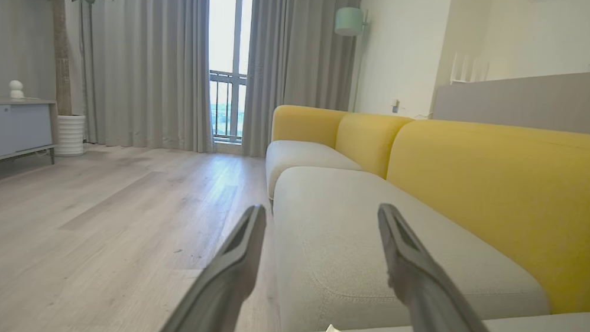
Distance of the point at x=249, y=113 from the lens?
roughly 3.53 m

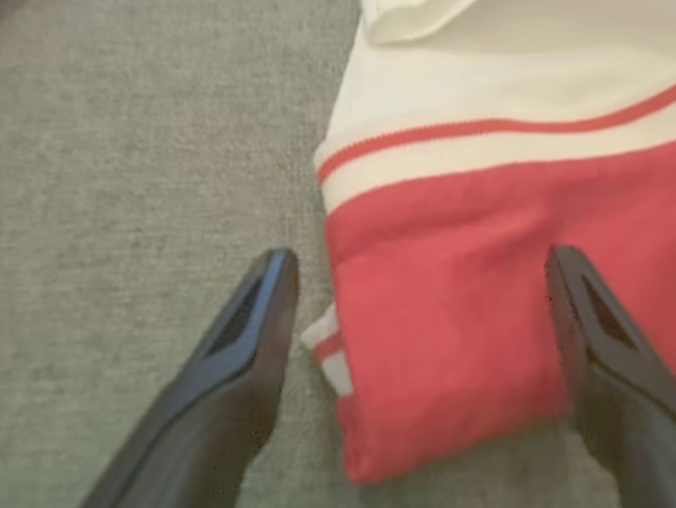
Distance of the point at x=540, y=86 from the lens?
roughly 0.13 m

